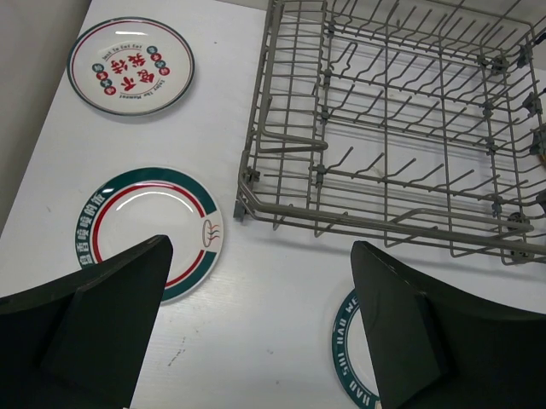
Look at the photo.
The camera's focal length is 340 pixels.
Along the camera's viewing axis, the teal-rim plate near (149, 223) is 48 centimetres out.
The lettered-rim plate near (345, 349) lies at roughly 47 centimetres from the camera.
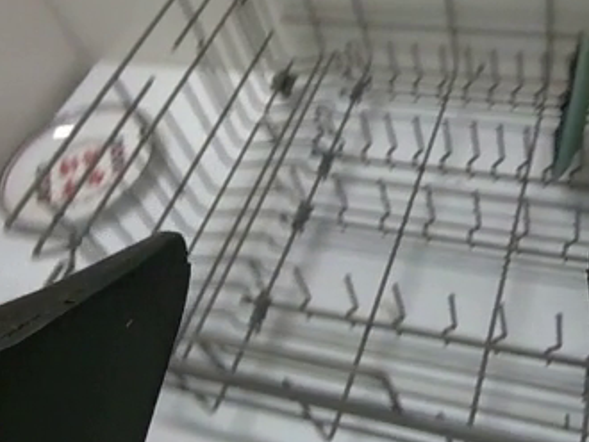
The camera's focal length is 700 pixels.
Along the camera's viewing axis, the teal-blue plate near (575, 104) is 58 centimetres out.
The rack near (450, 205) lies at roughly 71 centimetres from the camera.
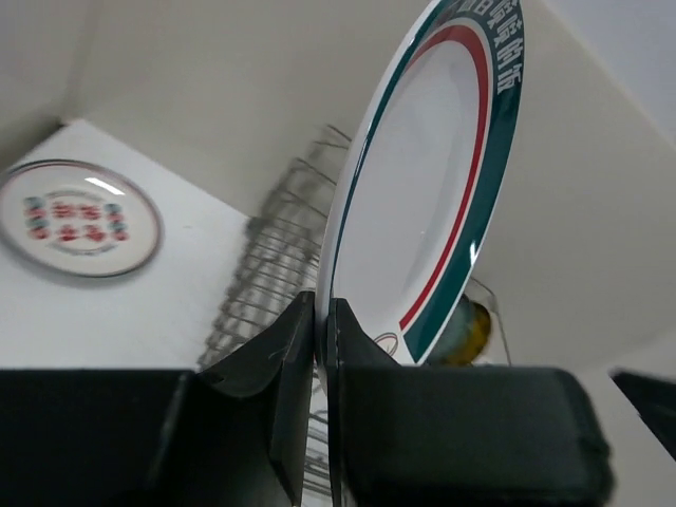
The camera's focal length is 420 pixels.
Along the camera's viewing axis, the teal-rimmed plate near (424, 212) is 23 centimetres out.
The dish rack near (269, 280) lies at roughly 69 centimetres from the camera.
